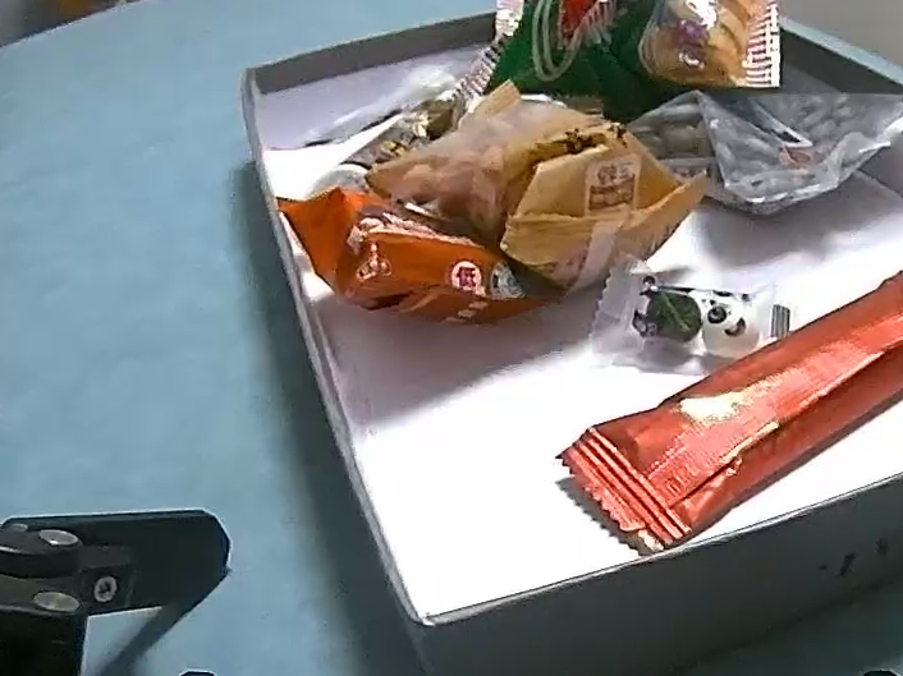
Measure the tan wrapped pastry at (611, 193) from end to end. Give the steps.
Actual size ≈ 4.2 cm
Opposite edges: (555, 284), (643, 144)
Size in pixels = √((643 - 555)² + (284 - 144)²) = 165 px
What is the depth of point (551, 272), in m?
0.238
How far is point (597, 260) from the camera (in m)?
0.239
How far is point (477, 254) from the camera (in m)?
0.240
